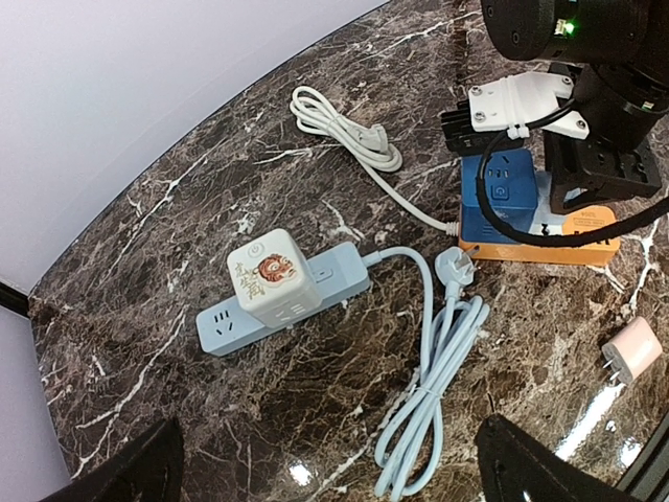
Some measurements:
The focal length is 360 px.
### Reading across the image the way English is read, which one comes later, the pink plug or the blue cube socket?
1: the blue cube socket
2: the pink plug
2

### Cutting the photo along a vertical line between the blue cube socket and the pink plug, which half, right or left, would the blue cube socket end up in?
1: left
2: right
1

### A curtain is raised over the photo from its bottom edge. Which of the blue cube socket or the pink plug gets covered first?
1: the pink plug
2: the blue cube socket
1

